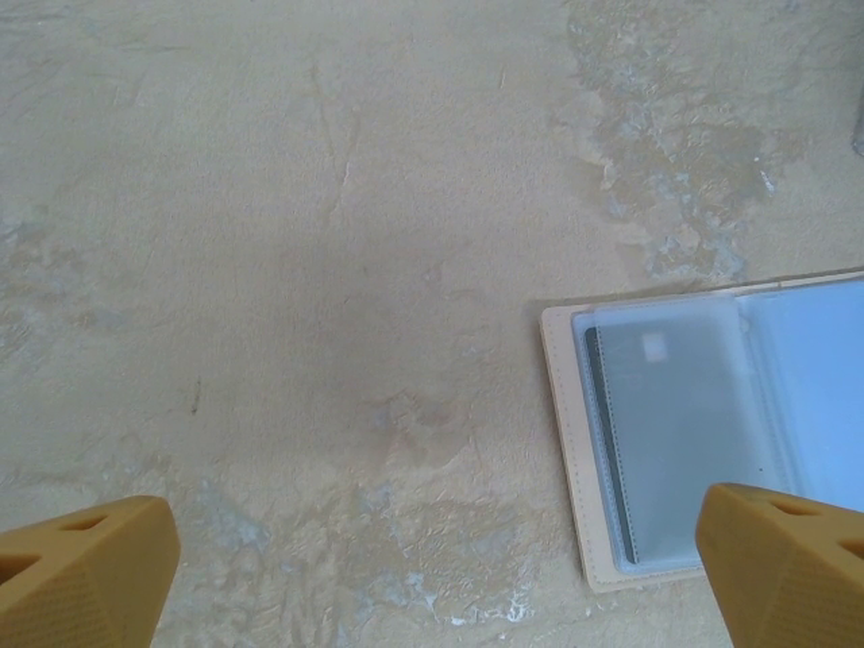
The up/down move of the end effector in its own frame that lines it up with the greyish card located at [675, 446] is 6.0 centimeters down.
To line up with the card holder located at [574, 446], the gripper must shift right.
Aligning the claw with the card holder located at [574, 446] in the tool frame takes 5.5 centimeters right and 6.0 centimeters down.
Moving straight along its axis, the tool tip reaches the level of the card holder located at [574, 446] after 9.2 centimeters.
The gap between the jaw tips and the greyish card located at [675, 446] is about 14.4 centimeters.
